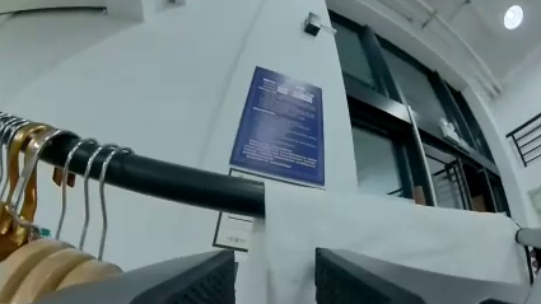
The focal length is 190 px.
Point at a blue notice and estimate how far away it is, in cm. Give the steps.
Location: (280, 127)
Endpoints: (241, 117), (324, 138)
Size in pixels = sqrt((324 - 241)**2 + (138 - 117)**2) = 86 px
Real size ~ 30.0 cm
Depth = focal length * real size / size in pixels = 190 * 30.0 / 86 = 66.3 cm
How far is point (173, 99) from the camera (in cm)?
56.6
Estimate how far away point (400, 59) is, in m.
2.75
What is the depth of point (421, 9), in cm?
220.6
